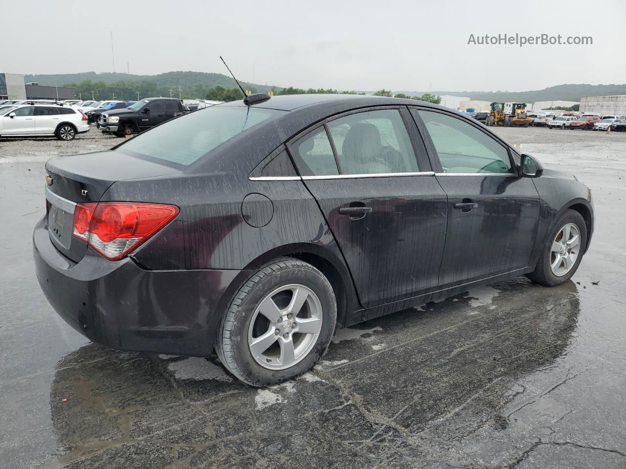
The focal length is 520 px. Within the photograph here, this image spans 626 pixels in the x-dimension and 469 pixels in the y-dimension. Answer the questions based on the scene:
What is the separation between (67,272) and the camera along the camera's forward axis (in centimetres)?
261

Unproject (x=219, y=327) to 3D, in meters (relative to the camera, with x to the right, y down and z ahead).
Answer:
(-0.48, 0.48, 2.70)

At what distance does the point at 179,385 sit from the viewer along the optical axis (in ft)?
9.58

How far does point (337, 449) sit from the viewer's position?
241cm

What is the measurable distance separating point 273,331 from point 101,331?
0.87 metres

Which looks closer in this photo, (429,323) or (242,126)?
(242,126)

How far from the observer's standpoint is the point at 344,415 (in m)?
2.67

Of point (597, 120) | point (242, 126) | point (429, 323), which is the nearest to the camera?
point (242, 126)

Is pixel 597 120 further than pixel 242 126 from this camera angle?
Yes

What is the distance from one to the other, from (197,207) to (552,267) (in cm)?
341

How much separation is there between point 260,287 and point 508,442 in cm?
142

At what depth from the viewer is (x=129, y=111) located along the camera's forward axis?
877 inches

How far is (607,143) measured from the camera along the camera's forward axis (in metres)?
28.4

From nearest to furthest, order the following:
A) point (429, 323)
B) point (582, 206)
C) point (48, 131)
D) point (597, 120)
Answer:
point (429, 323)
point (582, 206)
point (48, 131)
point (597, 120)

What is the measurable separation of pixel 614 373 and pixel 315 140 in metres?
2.30

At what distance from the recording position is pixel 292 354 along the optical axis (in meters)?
2.95

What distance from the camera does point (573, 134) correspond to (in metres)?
40.2

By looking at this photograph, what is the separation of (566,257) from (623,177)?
976cm

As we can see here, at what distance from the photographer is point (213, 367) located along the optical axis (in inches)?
124

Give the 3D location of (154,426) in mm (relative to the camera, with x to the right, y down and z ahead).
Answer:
(-776, 941, 2549)

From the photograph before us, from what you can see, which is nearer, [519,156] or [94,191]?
[94,191]

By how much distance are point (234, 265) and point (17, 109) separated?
21.8 meters

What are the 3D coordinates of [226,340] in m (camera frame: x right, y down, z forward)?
(-0.44, 0.55, 2.69)
